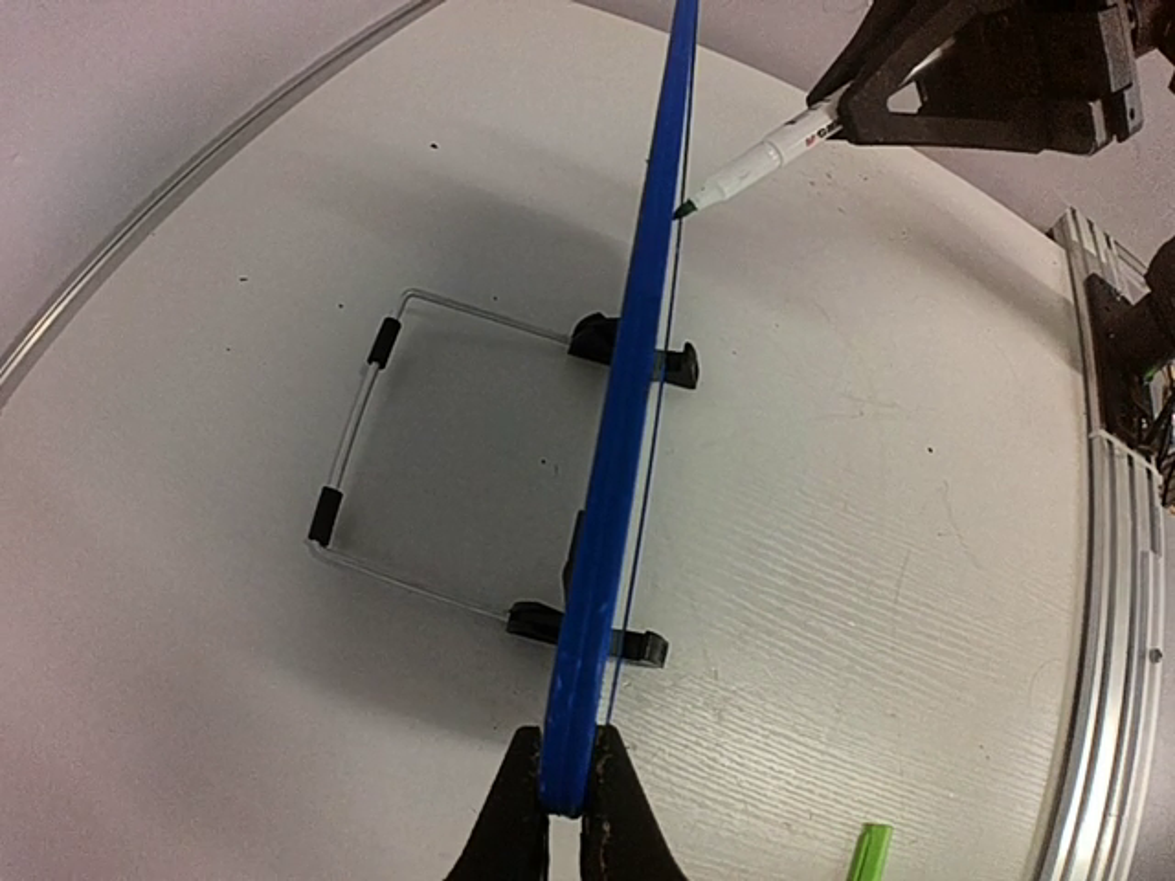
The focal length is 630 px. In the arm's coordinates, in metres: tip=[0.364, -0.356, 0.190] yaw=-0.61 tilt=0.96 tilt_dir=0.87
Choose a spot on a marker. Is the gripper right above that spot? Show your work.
Marker: pixel (817, 123)
Where the gripper would land: (573, 745)
Gap right in the image ≈ 0.068 m
Gap up in the image ≈ 0.151 m
Image right, in the arm's axes = (cos(yaw), sin(yaw)) = (cos(-0.61), sin(-0.61)) = (0.820, -0.573)
Image up, in the arm's axes = (-sin(yaw), cos(yaw)) = (0.573, 0.820)
Move = gap right × image right + gap up × image up = 0.068 × (0.820, -0.573) + 0.151 × (0.573, 0.820) = (0.142, 0.085) m
Target = tip + move = (0.364, -0.356) + (0.142, 0.085) = (0.506, -0.271) m
Length of the move = √(0.142² + 0.085²) = 0.165 m
Lined up (within 0.02 m)? 0.165 ≥ 0.02, so no
